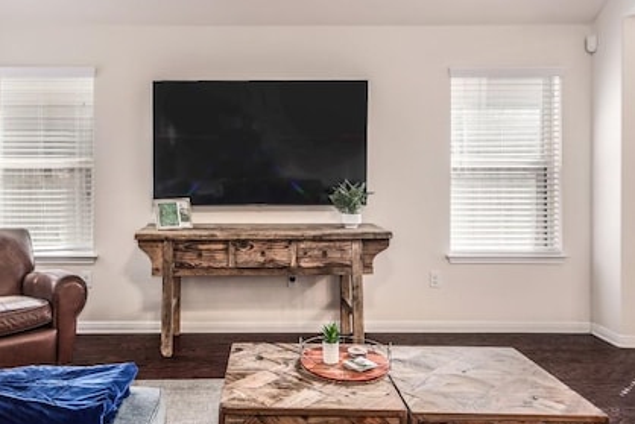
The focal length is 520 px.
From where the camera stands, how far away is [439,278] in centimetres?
422

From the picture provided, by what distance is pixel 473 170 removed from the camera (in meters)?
4.25

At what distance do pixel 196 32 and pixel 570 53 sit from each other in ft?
9.60

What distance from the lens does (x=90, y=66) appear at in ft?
12.5

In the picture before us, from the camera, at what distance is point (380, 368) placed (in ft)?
6.97

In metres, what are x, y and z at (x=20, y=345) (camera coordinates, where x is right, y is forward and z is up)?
(-1.71, 2.81, -0.77)

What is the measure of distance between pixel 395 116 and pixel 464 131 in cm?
56

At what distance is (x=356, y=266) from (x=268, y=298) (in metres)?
0.87

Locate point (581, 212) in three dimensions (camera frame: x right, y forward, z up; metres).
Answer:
(2.04, 4.33, 0.00)

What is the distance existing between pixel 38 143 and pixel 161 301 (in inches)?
63.0

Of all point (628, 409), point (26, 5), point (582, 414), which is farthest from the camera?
point (26, 5)

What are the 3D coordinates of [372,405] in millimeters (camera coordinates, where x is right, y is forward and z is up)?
(183, 1823, -659)

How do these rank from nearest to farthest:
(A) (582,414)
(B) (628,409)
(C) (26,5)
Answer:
(A) (582,414) < (B) (628,409) < (C) (26,5)

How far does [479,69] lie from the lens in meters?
4.18

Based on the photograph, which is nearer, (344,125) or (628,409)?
(628,409)

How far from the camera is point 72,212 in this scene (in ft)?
12.7

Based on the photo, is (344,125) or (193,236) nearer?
(193,236)

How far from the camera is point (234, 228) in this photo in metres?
3.64

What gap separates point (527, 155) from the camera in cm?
428

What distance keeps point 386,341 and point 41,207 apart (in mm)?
2830

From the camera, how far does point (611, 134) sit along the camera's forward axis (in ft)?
13.3

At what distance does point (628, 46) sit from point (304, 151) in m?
2.40

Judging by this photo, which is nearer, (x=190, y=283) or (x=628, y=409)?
(x=628, y=409)
